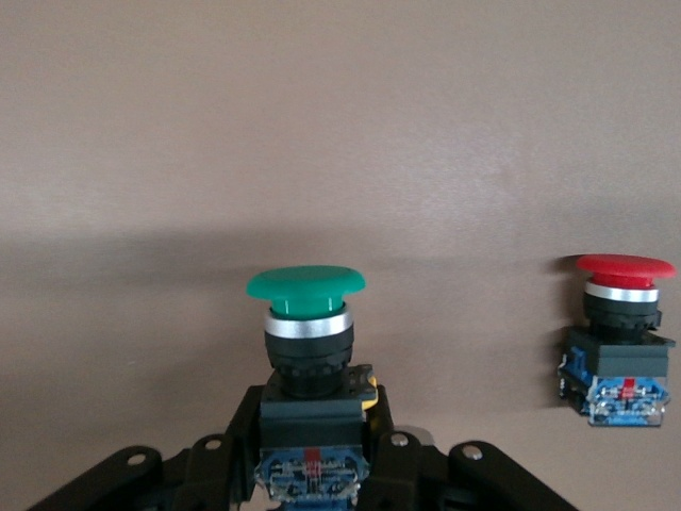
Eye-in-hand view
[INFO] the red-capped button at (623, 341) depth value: 18.7 centimetres
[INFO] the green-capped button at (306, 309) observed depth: 12.6 centimetres
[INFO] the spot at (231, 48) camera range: 19.6 centimetres
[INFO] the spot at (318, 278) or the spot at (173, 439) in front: The spot at (318, 278)
